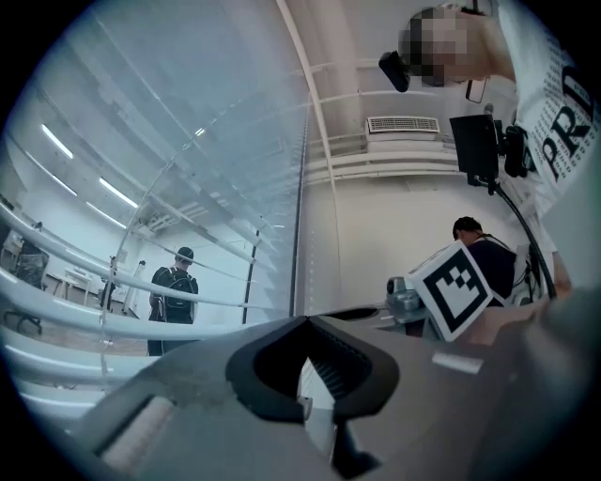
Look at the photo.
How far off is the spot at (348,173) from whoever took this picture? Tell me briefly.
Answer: Measured from the camera, the spot at (348,173) is 1.60 meters away.
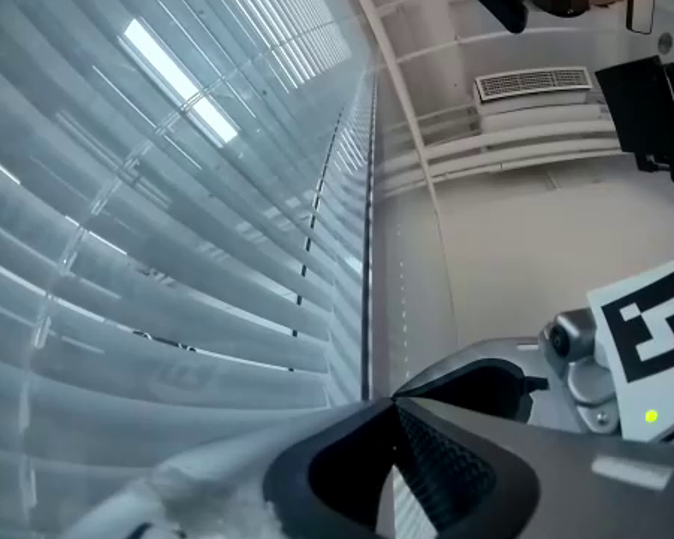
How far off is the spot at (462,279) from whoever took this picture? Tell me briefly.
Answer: Measured from the camera, the spot at (462,279) is 1.44 meters away.
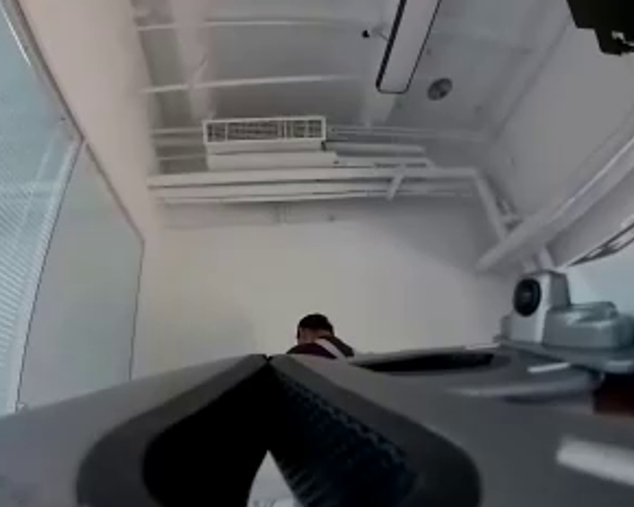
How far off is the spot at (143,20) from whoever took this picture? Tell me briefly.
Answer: Measured from the camera, the spot at (143,20) is 1.59 meters away.
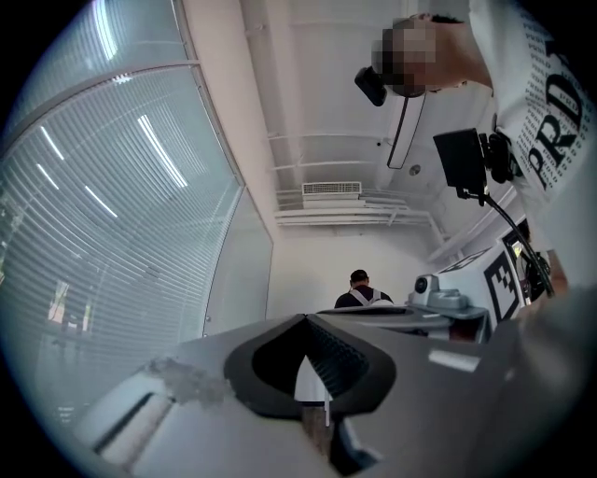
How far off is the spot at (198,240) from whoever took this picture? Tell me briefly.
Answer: Measured from the camera, the spot at (198,240) is 0.74 meters away.
